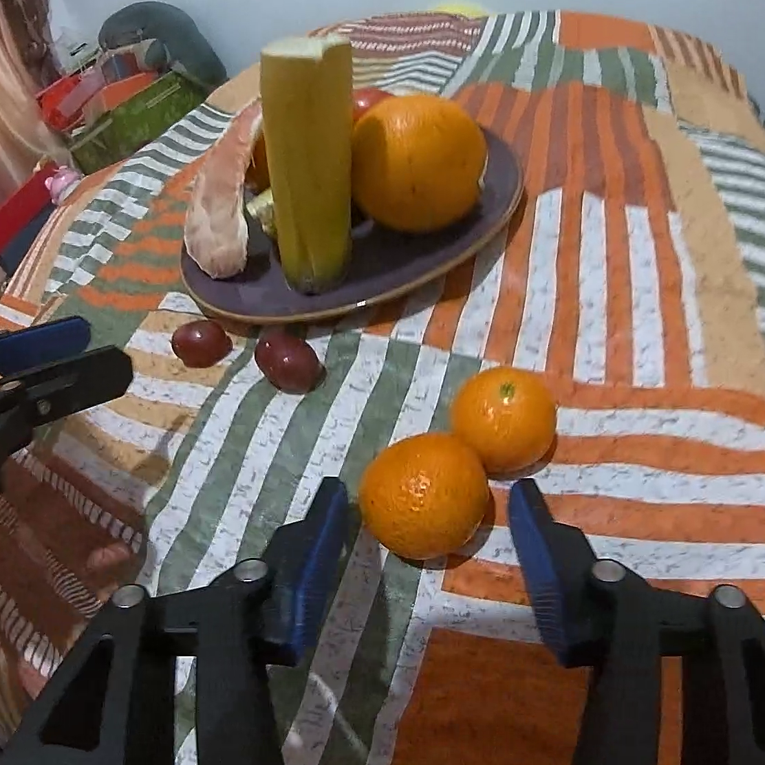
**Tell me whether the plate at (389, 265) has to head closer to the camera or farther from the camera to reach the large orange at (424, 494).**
closer

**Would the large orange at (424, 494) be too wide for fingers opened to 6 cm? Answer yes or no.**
no

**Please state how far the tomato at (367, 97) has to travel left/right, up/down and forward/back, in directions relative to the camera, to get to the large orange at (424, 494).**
right: 3.6 cm, down: 20.7 cm, back: 11.0 cm

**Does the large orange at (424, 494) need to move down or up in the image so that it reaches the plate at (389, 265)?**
up

